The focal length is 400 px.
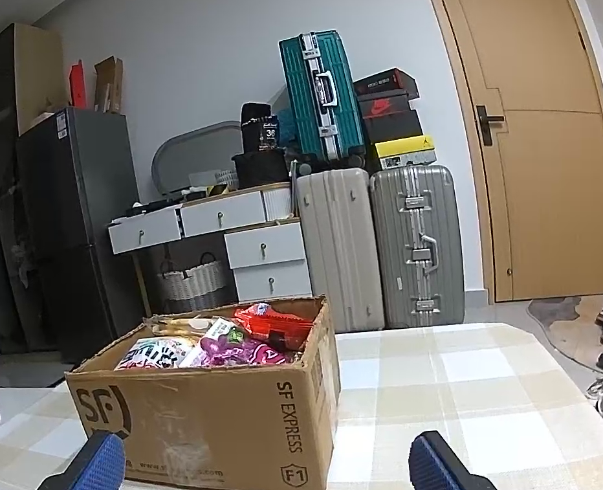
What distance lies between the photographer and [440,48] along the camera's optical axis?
6.880 ft

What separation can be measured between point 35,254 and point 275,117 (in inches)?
70.40

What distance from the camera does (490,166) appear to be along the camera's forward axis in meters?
2.155

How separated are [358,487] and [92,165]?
238.2cm

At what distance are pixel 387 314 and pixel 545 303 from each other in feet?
3.434

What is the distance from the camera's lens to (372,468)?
0.901 ft

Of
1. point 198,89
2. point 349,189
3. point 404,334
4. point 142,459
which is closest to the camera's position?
point 142,459

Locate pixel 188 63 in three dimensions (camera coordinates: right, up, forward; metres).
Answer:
(-0.695, 1.231, 2.356)

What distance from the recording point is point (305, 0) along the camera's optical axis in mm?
2177

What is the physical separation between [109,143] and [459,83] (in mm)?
2161

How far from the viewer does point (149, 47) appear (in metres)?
2.385

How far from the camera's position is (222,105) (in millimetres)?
2361

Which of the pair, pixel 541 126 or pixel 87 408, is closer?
pixel 87 408

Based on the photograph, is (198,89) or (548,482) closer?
(548,482)

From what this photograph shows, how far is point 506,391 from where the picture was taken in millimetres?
352

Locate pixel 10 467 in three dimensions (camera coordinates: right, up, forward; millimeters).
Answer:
(-328, -232, 304)

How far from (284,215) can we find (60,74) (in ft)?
7.350

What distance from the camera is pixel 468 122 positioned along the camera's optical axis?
2131 millimetres

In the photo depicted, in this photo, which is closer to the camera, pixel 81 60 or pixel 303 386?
pixel 303 386

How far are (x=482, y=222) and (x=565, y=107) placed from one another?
3.280 feet

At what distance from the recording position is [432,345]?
506mm

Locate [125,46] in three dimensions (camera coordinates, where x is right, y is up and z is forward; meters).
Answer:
(-1.191, 1.496, 2.411)

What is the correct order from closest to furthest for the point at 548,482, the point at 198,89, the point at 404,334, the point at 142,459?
the point at 548,482 → the point at 142,459 → the point at 404,334 → the point at 198,89
